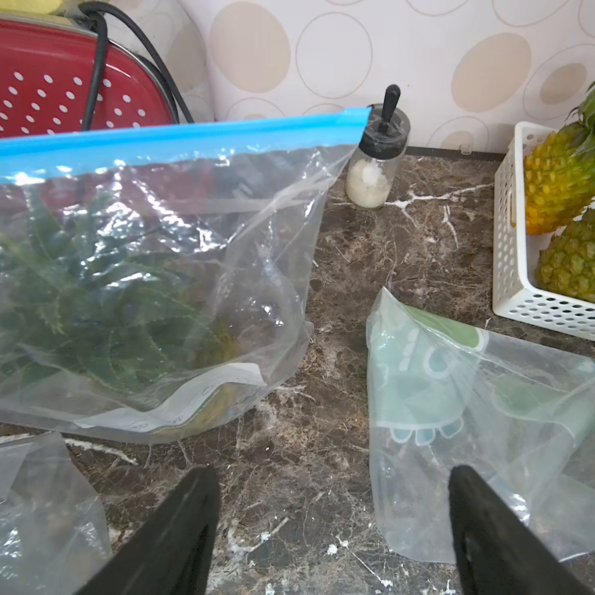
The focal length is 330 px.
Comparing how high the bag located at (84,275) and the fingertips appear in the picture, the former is higher.
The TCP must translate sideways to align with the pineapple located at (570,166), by 278 mm to the right.
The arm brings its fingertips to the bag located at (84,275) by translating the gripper 91 mm to the left, 39 mm up and 51 mm forward.
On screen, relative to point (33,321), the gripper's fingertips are lower.
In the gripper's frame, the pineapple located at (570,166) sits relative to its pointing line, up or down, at 41 mm up.
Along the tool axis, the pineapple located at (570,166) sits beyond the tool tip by 344 mm.
